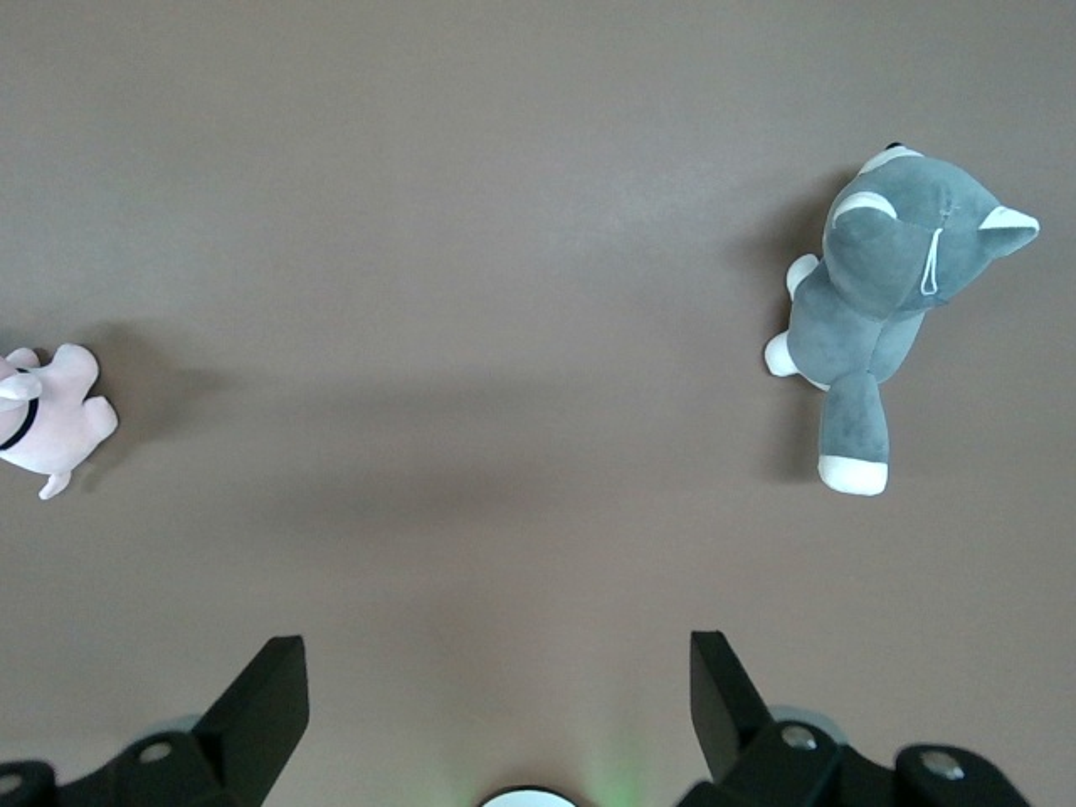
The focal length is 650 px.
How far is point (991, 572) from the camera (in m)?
0.646
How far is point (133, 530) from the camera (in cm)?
66.8
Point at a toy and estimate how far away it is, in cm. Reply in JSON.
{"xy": [51, 427], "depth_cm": 58.0}
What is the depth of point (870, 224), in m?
0.444
